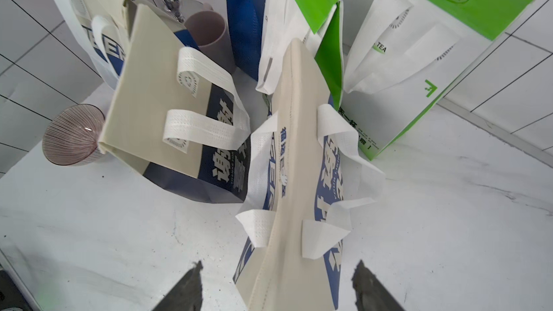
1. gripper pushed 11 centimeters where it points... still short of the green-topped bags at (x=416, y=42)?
Yep
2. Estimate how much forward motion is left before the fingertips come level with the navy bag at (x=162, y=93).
About 13.4 centimeters.
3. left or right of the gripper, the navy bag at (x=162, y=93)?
Left, judging by the image.
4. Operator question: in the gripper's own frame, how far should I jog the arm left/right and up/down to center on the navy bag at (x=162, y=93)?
The alignment correction needed for the navy bag at (x=162, y=93) in the gripper frame is 10.5 centimeters left and 4.5 centimeters up.
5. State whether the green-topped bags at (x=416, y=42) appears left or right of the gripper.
From what I can see, right.
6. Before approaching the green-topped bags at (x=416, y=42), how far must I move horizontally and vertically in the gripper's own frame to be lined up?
Move the gripper 14.2 centimeters right and 8.2 centimeters up.
